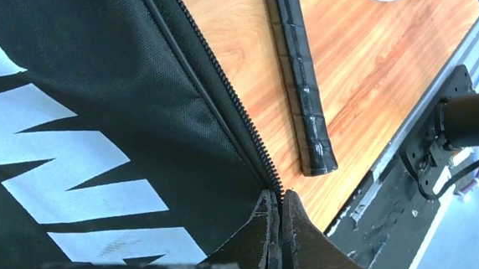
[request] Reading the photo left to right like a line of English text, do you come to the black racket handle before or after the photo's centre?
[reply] after
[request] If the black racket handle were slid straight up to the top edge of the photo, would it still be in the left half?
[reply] no
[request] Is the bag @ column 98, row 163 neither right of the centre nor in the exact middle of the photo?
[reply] yes
